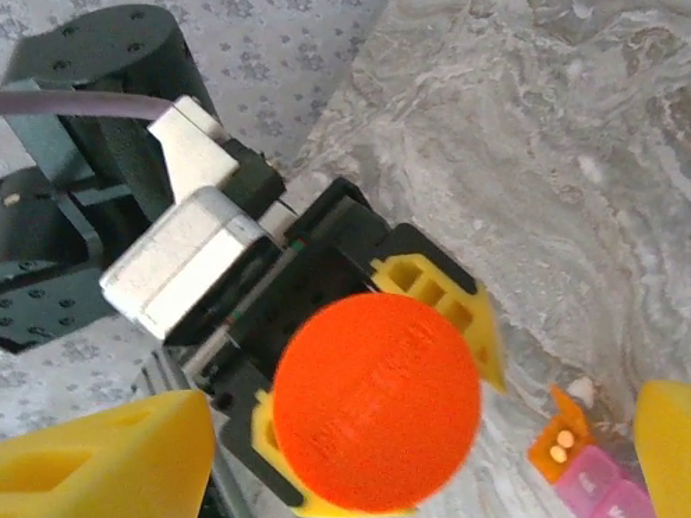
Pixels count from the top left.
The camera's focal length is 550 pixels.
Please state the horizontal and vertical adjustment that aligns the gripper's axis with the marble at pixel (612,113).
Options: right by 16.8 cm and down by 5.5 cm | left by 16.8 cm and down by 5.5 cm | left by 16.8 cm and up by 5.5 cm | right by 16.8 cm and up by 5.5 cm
right by 16.8 cm and down by 5.5 cm
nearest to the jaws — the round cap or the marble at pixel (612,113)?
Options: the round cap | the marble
the round cap
